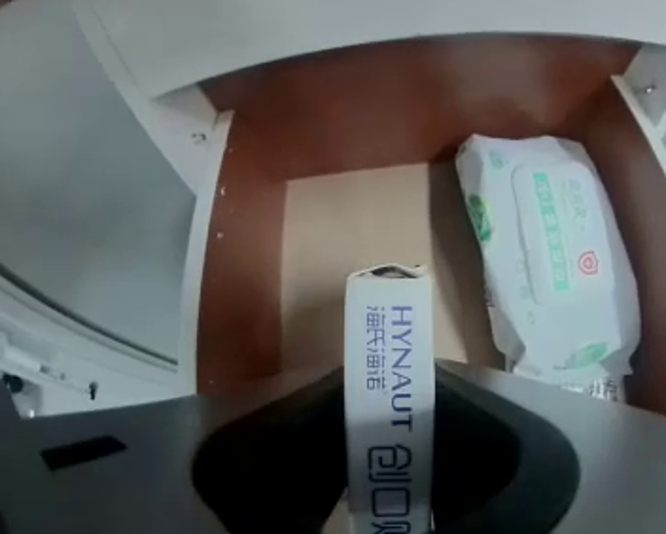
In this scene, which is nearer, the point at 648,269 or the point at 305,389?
the point at 305,389

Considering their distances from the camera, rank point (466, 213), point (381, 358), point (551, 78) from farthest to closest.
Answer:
point (466, 213)
point (551, 78)
point (381, 358)

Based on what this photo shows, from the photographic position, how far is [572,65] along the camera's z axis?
0.104 meters

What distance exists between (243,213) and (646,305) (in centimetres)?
28.0

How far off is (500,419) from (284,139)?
0.201m

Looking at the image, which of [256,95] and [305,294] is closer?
[256,95]

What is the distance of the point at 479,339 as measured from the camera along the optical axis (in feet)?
0.581

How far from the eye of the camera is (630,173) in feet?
0.382

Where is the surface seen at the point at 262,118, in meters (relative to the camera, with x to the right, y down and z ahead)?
(-0.051, -0.096, 0.176)

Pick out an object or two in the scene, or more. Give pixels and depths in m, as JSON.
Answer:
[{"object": "wipes pack", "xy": [547, 252], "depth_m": 0.144}, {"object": "open drawer", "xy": [245, 281], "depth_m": 0.189}]

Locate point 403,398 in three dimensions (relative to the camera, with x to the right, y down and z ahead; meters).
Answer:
(0.021, 0.043, 0.089)

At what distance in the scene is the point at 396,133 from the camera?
0.181 m

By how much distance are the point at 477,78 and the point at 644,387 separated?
0.242m

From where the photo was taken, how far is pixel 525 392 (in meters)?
0.070

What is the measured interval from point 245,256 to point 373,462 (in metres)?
0.141

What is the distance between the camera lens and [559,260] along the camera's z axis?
0.142m

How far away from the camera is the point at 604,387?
0.137 metres

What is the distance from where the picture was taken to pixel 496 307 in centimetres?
14.9
